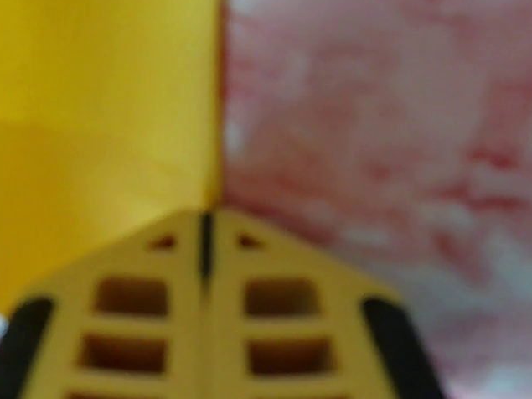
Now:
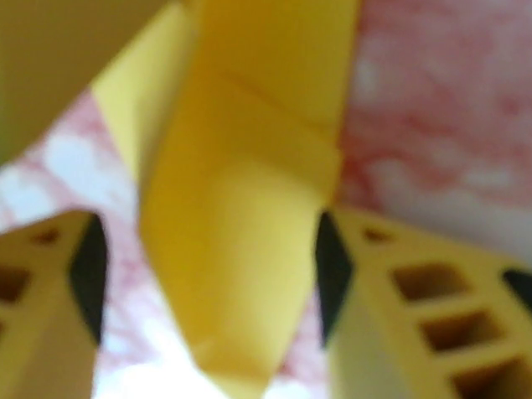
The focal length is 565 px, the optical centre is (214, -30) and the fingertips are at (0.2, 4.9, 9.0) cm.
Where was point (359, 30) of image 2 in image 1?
[221, 94]
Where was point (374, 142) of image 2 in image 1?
[250, 200]
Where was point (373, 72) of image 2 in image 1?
[239, 135]
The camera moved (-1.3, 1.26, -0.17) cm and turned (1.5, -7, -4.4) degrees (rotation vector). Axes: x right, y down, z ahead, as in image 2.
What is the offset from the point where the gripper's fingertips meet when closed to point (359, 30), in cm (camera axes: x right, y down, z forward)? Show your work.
In image 1: (221, 94)
Lens distortion: small
Without the rotation = (221, 94) rotated by (-1.5, 7, 4.4) degrees = (280, 114)
Parallax in y = 114 - 30 = 84 px
Pixels from centre = 114 - (-30) = 144 px
Depth = (focal length * move down - pixels from centre * move ahead) / parallax = (565 * 1.26 - 144 * (-0.17)) / 84 = (711.9 - (-24.48)) / 84 = 736.38 / 84 = 8.8 cm
Right of the camera = (x - centre x) * depth / focal length = (359 - 214) * 8.8 / 565 = 2.3 cm
Down from the camera = (y - centre y) * depth / focal length = (30 - (-30)) * 8.8 / 565 = 0.9 cm
From the fingertips = (right, down, depth) - fingertips = (2.3, 0.9, 8.8) - (0.2, 4.9, 9.0) = (2.1, -4.0, -0.2) cm
Would closing now pinch that exact spot? no
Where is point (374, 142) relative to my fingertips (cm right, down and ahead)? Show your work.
In image 1: (250, 200)
Lens distortion: small
Without the rotation = (250, 200) rotated by (-1.5, 7, 4.4) degrees = (302, 226)
Parallax in y = 226 - 142 = 84 px
Pixels from centre = 226 - (-30) = 256 px
Depth = (focal length * move down - pixels from centre * move ahead) / parallax = (565 * 1.26 - 256 * (-0.17)) / 84 = (711.9 - (-43.52)) / 84 = 755.42 / 84 = 9.0 cm
Right of the camera ~ 2.7 cm
Down from the camera ~ 3.0 cm
From the fingertips = (right, down, depth) - fingertips = (2.7, 3.0, 9.0) - (0.2, 4.9, 9.0) = (2.5, -1.9, 0.0) cm
Would closing now pinch that exact spot? maybe
